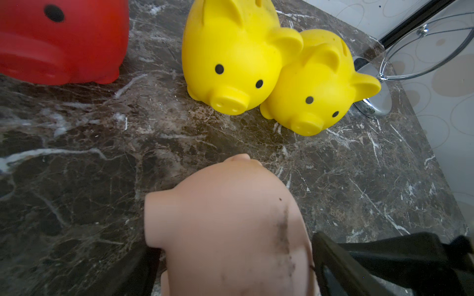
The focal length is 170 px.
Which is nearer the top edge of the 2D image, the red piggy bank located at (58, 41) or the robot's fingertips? The red piggy bank located at (58, 41) is nearer the top of the 2D image than the robot's fingertips.
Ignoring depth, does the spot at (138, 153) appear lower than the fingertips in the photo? No.
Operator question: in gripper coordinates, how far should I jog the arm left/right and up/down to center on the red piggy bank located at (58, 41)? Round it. Move the gripper 4 in left and 4 in up.
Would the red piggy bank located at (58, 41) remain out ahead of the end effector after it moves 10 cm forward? no
